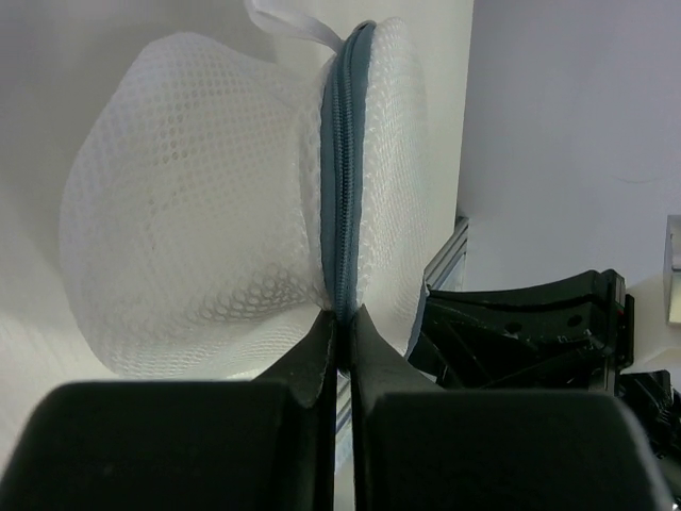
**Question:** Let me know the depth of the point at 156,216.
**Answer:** 5.9 inches

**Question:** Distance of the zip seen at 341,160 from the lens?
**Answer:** 5.0 inches

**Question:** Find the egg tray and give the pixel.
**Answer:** I can't spot any egg tray.

